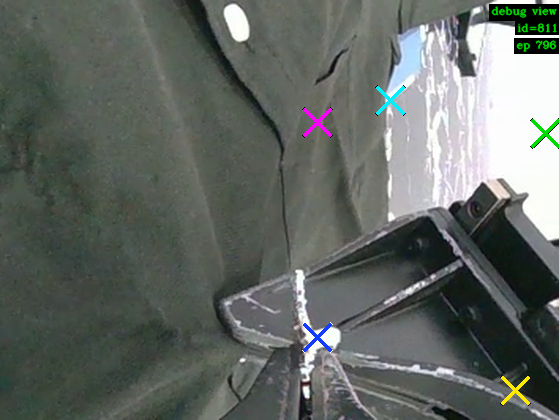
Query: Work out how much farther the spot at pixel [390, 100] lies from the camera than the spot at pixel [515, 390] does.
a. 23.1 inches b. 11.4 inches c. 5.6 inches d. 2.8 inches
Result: b
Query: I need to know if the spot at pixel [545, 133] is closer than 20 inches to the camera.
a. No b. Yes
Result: a
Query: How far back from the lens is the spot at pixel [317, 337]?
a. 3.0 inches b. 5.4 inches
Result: b
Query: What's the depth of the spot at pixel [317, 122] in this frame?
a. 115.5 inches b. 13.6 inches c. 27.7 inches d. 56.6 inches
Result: b
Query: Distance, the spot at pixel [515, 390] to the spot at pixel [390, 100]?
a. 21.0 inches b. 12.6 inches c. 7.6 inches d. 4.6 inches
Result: b
